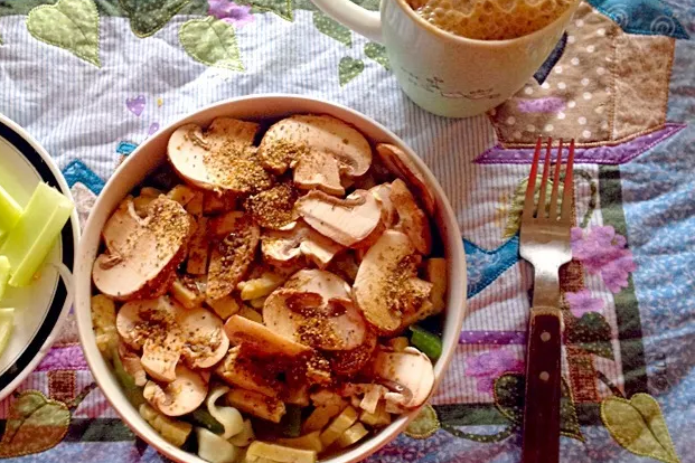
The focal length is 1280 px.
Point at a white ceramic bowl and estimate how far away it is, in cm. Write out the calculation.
Location: (148, 164)
Edges: (104, 393), (416, 158)
Apparent size = √((416 − 104)² + (393 − 158)²) = 391 px
True size ≈ 16.1 cm
Distance from the camera = focal length × true size / apparent size = 1280 × 16.1 / 391 = 52.7 cm
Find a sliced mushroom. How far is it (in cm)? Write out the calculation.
Location: (316, 151)
Edges: (261, 142), (369, 161)
Apparent size = √((369 − 261)² + (161 − 142)²) = 110 px
True size ≈ 4.7 cm
Distance from the camera = focal length × true size / apparent size = 1280 × 4.7 / 110 = 54.7 cm
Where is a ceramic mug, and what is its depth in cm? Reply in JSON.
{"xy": [424, 44], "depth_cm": 52.7}
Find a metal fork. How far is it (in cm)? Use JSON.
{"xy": [543, 333], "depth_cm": 57.5}
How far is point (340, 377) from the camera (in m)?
0.520
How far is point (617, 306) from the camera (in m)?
0.593
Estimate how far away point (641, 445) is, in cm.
57.4
